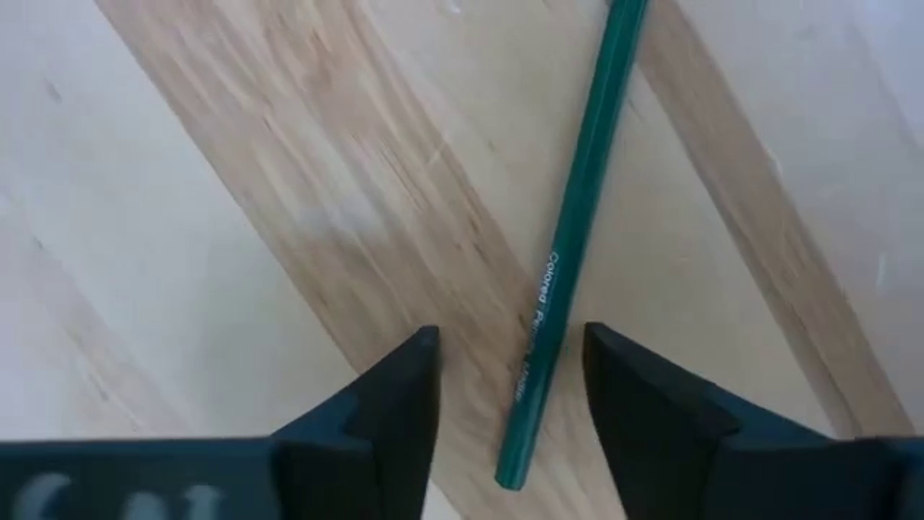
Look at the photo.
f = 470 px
The horizontal offset in the image from the tool tip to the dark green pencil at column 568, row 260 is 10mm to the right.
The camera sees the dark green pencil at column 568, row 260 at a depth of 92mm.
